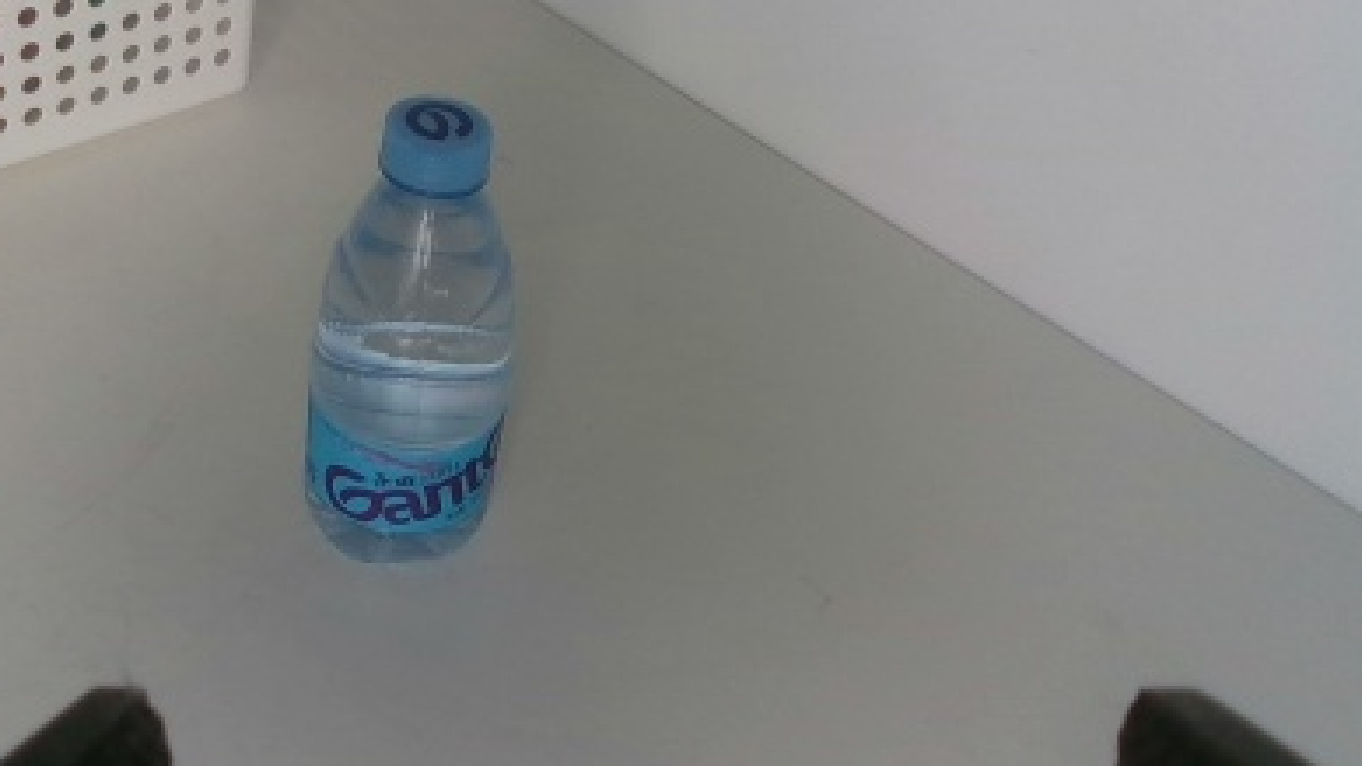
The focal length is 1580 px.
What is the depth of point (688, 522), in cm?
59.5
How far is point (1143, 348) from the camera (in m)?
0.677
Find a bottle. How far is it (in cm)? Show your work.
Location: (414, 313)
Endpoints: (315, 325), (508, 335)
Size in the image = √((508 − 315)² + (335 − 325)²) = 193 px
True size ≈ 5.8 cm
Distance from the camera = focal length × true size / size in the image = 1580 × 5.8 / 193 = 47.5 cm
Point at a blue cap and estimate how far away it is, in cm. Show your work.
Location: (439, 127)
Endpoints: (382, 139), (490, 154)
Size in the image = √((490 − 382)² + (154 − 139)²) = 109 px
True size ≈ 3.1 cm
Distance from the camera = focal length × true size / size in the image = 1580 × 3.1 / 109 = 44.9 cm
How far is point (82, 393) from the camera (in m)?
0.595
